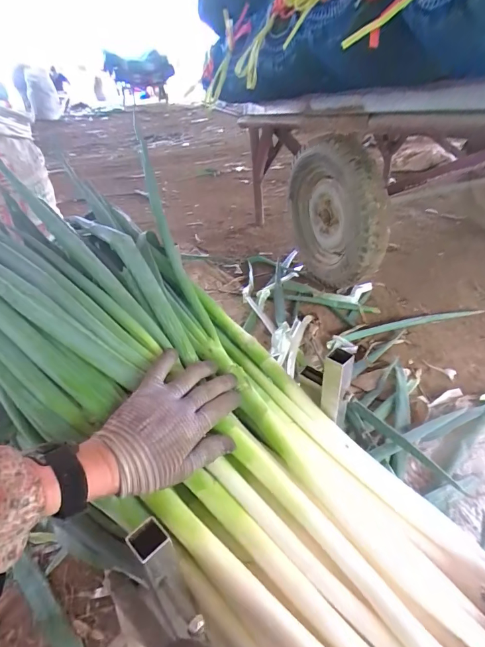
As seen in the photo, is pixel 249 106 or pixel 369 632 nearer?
pixel 369 632

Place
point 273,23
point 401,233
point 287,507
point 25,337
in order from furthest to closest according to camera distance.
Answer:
point 401,233, point 273,23, point 25,337, point 287,507

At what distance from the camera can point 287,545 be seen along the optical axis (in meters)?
0.37

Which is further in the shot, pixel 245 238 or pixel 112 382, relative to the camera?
pixel 245 238

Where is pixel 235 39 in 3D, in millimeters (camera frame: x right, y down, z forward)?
(-22, -914, 1212)

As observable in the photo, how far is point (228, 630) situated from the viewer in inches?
12.84

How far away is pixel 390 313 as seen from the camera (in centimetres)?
117.4

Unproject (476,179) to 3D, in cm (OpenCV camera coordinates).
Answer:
(89.8, -55.3, 144.4)

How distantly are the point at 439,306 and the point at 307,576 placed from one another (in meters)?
1.04

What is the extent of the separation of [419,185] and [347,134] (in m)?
0.26

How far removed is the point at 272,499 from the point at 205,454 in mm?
85

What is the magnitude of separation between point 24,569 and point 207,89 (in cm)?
151.2

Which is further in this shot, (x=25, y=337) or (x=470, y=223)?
(x=470, y=223)

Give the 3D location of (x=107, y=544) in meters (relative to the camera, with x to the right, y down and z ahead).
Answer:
(-0.157, 0.256, 0.435)

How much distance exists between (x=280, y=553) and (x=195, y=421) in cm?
14.9

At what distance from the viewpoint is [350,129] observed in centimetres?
107.5

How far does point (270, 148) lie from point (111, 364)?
4.920 feet

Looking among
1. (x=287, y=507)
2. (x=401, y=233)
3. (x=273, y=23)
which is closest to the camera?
(x=287, y=507)

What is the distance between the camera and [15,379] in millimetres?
419

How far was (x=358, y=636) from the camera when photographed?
321mm

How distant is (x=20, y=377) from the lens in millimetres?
418

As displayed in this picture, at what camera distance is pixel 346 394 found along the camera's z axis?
465mm

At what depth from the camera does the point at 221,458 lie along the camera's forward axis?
39.5 cm
